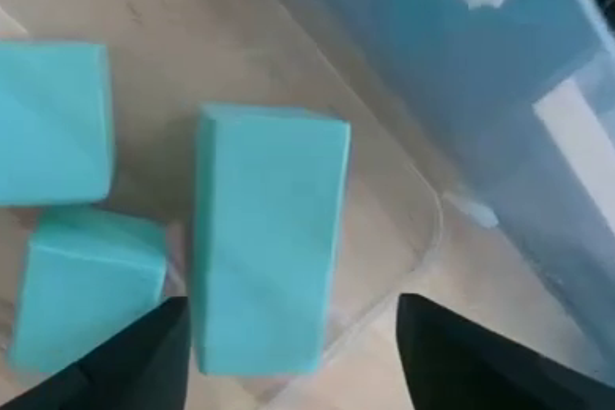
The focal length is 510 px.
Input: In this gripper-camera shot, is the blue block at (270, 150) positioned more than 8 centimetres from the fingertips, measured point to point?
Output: no
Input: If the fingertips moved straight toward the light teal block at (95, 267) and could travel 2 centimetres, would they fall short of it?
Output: yes
